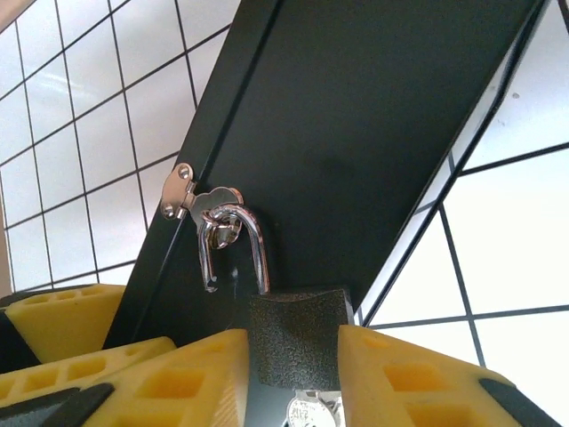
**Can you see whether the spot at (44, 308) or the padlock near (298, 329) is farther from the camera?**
the spot at (44, 308)

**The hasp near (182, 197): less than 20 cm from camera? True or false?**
true

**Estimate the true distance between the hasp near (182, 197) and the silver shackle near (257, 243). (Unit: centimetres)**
around 3.8 cm

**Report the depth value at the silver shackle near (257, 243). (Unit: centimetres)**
around 11.2 cm

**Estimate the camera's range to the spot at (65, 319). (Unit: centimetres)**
around 15.9 cm

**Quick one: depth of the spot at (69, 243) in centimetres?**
around 46.1 cm

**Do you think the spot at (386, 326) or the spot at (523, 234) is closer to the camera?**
the spot at (523, 234)

